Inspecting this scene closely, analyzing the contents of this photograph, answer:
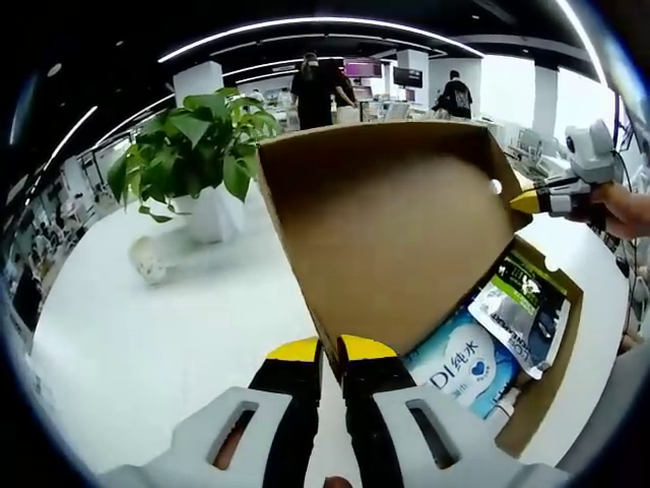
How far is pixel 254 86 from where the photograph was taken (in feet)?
14.784

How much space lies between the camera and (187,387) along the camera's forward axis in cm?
18.0

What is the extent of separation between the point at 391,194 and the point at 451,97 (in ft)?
12.633

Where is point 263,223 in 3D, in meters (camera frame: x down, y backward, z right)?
(-0.042, -0.451, -0.150)

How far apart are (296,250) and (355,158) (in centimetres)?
9.0

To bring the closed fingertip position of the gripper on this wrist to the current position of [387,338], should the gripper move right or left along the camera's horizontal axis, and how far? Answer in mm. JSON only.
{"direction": "right", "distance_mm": 42}

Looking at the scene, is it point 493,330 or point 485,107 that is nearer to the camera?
point 493,330

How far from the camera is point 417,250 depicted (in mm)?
169

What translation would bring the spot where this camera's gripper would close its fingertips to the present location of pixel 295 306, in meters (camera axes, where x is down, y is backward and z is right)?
(0.037, -0.159, -0.049)

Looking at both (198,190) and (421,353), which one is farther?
(198,190)

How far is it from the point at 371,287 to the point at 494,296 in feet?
0.500

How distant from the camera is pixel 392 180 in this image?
7.00 inches

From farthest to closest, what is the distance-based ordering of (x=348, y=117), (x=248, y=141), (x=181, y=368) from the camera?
(x=348, y=117), (x=248, y=141), (x=181, y=368)

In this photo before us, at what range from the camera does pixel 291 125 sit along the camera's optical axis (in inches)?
101.07

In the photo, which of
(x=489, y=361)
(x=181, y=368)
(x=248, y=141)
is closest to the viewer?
(x=489, y=361)

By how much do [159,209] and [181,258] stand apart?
36.8 centimetres

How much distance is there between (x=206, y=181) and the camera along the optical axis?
307mm

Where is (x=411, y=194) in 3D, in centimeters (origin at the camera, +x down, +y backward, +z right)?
(-4.3, -18.2, 7.1)

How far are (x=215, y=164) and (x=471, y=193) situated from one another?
0.370 metres

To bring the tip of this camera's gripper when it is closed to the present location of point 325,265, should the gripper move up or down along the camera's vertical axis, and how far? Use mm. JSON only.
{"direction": "up", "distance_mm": 35}

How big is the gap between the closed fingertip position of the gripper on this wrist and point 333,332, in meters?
0.014

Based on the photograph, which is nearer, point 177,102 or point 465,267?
point 465,267

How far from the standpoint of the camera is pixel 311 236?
0.488 ft

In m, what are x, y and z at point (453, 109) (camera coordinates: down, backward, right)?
(-2.217, -2.653, 2.010)

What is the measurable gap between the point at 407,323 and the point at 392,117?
2658 millimetres

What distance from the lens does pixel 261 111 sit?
38.2 cm

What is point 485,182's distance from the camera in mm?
230
